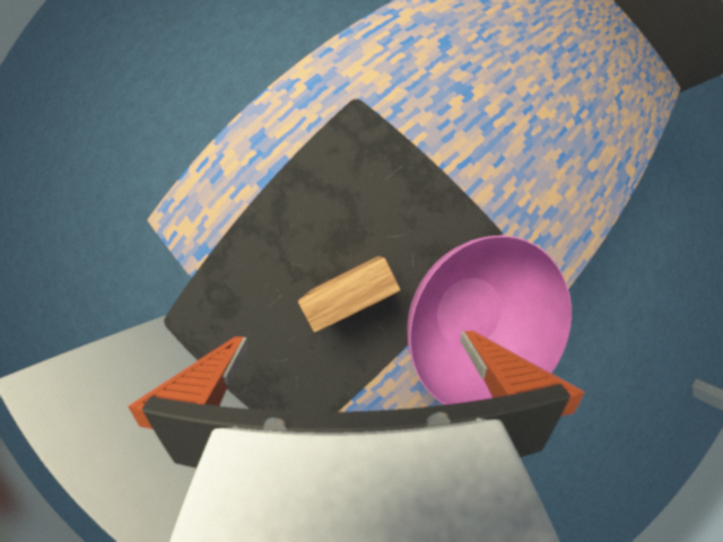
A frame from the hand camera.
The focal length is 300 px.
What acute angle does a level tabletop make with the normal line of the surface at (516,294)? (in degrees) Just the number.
46

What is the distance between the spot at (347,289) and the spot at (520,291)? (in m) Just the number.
0.233

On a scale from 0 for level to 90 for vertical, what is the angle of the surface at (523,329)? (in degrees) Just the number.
48

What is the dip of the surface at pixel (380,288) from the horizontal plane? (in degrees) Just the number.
0

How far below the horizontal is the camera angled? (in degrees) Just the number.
86

